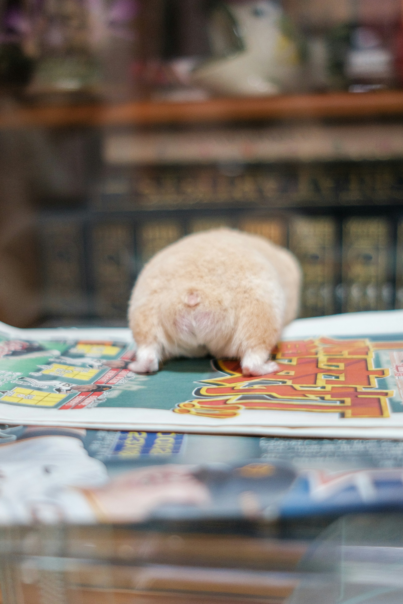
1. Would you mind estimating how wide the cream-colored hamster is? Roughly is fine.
Approximately 7 cm
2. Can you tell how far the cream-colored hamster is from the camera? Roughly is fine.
Approximately 26 cm
